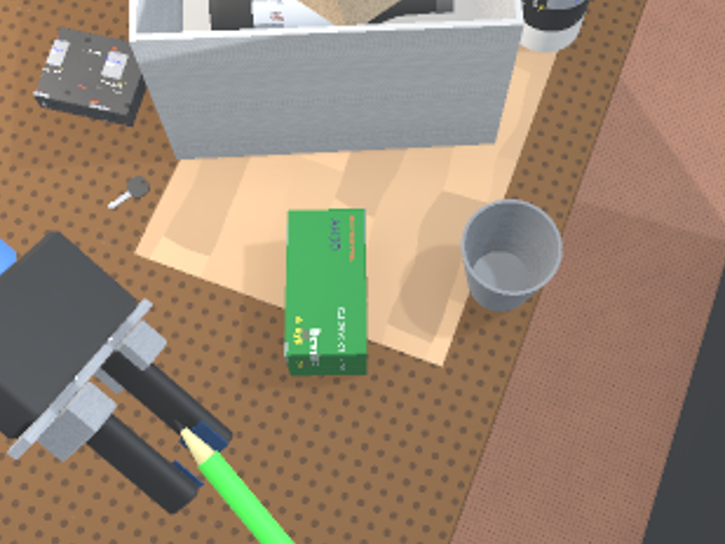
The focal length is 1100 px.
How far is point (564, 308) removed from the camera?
76.91 inches

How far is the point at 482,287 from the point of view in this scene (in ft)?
3.00

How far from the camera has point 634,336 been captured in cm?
193.6

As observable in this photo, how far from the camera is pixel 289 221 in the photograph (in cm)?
94.3

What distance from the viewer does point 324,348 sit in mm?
908

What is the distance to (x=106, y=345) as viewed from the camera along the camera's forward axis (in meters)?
0.60

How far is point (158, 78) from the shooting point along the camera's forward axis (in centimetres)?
89.2

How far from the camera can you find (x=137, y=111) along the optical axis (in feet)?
3.46
